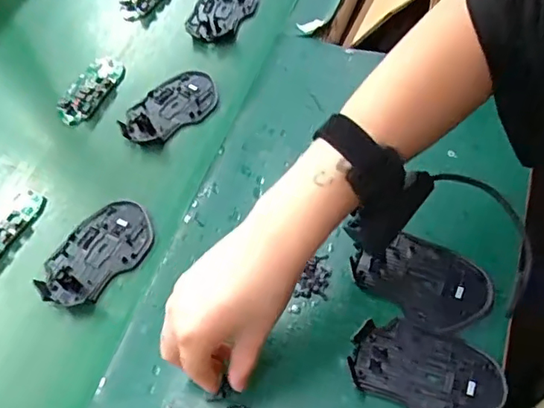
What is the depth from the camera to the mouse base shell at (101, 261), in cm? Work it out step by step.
Edges: (43, 301), (146, 212)
Real size parallel to the image plane ≈ 12.5 cm
Size in pixels = √((146 - 43)² + (301 - 212)²) = 136 px
Focal length ≈ 530 px
Distance = focal length × real size / size in pixels = 530 × 12.5 / 136 = 48.7 cm
